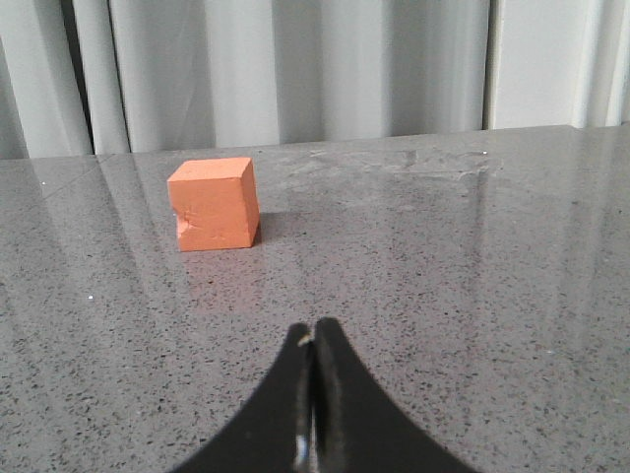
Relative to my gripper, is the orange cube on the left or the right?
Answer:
left
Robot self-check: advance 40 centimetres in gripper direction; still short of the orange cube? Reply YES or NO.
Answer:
NO.
